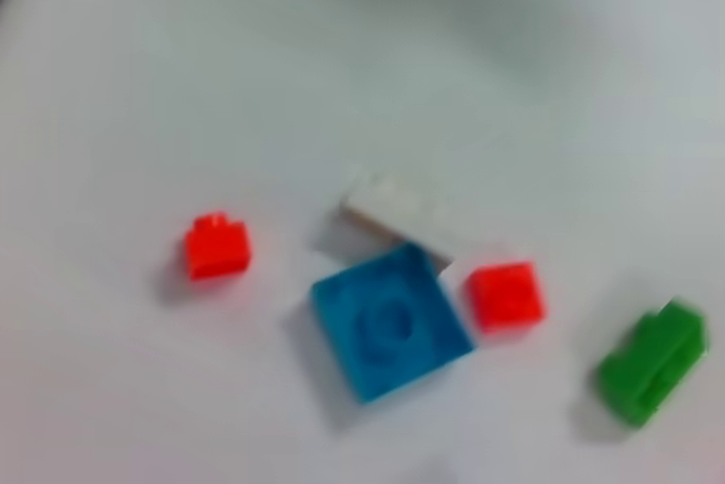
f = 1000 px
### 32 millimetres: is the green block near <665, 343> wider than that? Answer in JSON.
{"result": false}

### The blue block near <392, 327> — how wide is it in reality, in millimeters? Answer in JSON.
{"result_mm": 31}

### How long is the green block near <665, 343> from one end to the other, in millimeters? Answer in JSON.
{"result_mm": 33}

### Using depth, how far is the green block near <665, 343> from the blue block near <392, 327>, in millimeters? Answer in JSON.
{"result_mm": 69}

